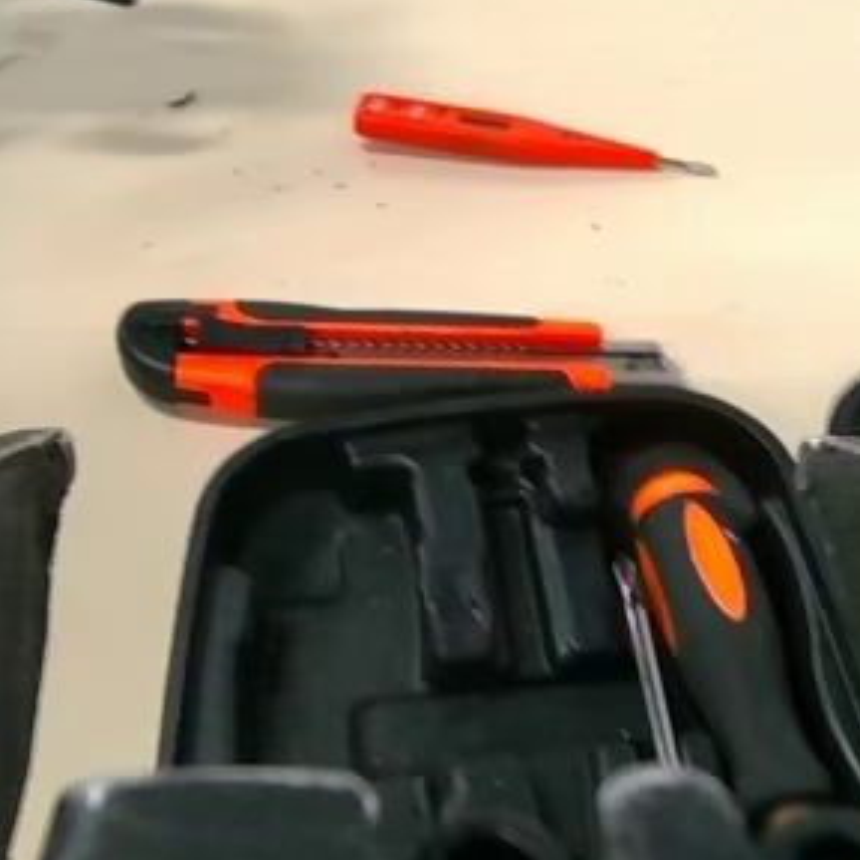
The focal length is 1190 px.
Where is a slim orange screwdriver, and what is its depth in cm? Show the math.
Pixel: (425, 126)
Edges: (355, 114), (715, 171)
Size in pixels = sqrt((715 - 355)^2 + (171 - 114)^2) = 364 px
True size ≈ 12.2 cm
Distance from the camera = focal length * true size / size in pixels = 1190 * 12.2 / 364 = 39.9 cm
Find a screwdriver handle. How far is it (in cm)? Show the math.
Pixel: (685, 509)
Edges: (667, 646), (774, 615)
Size in pixels = sqrt((774 - 667)^2 + (646 - 615)^2) = 111 px
True size ≈ 2.3 cm
Distance from the camera = focal length * true size / size in pixels = 1190 * 2.3 / 111 = 24.7 cm
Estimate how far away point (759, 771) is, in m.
0.230
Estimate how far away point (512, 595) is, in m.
0.273
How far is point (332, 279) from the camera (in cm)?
36.9
